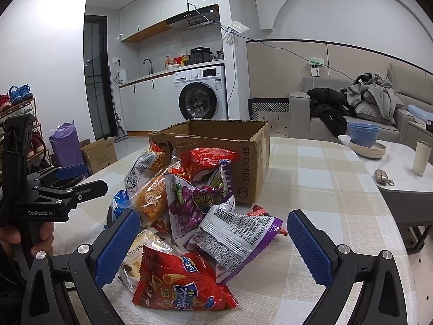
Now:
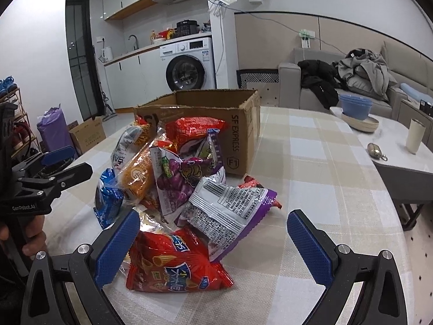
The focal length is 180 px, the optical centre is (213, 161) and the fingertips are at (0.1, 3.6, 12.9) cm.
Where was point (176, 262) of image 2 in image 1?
[185, 281]
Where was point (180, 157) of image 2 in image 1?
[193, 185]
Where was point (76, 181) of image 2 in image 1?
[92, 195]
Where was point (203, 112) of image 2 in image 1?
[215, 143]
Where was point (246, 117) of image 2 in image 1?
[256, 149]
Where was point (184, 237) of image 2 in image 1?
[193, 259]
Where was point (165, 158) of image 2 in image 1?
[179, 185]
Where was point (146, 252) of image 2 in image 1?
[157, 270]
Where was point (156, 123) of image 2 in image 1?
[170, 151]
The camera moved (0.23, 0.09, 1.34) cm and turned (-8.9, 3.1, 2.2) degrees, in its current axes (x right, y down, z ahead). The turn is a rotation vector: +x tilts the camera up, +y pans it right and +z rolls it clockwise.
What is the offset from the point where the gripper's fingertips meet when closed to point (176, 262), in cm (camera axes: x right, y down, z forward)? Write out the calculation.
Match in image 1: (185, 281)
Lens distortion: too large to triangulate
Depth by eye ≈ 12.5 cm
Right of the camera ≈ -3.0 cm
Down from the camera ≈ 8.1 cm
From the fingertips = (right, down, depth) - fingertips = (-3.0, 8.1, 12.5) - (0.1, 3.6, 12.9) = (-3.1, 4.5, -0.4) cm
Between the fingers? no
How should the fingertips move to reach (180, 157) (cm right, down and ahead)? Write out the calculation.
Match in image 1: (193, 185)
Lens distortion: small
Corrected for the turn = (193, 185) rotated by (8.9, -3.1, -2.2) degrees = (184, 158)
Shift in x = 184 - 180 = 4 px, too small to triangulate
Depth by eye ≈ 21.9 cm
Right of the camera = (x - centre x) × depth / focal length = (180 - 213) × 21.9 / 180 = -4.0 cm
Down from the camera = (y - centre y) × depth / focal length = (157 - 161) × 21.9 / 180 = -0.5 cm
From the fingertips = (right, down, depth) - fingertips = (-4.0, -0.5, 21.9) - (0.1, 3.6, 12.9) = (-4.1, -4.1, 9.0) cm
Between the fingers? no
